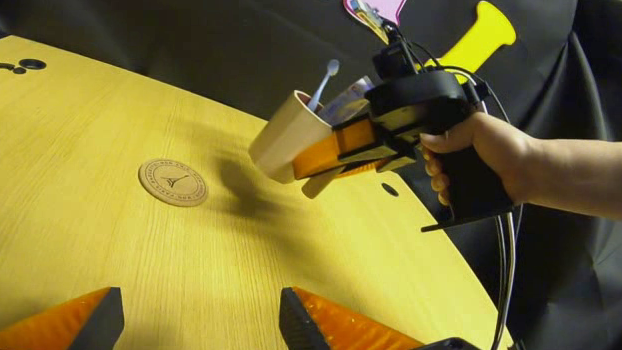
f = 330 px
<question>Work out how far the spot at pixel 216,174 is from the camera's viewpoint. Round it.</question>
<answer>Its depth is about 0.44 metres.</answer>
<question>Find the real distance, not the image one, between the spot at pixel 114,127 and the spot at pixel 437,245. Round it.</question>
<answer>Just about 0.75 metres.</answer>
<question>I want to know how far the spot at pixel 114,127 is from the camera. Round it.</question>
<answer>Maybe 0.38 metres.</answer>
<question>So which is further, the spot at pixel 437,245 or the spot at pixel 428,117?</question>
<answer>The spot at pixel 437,245 is further away.</answer>
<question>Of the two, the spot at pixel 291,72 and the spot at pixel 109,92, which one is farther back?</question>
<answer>Looks like the spot at pixel 291,72.</answer>
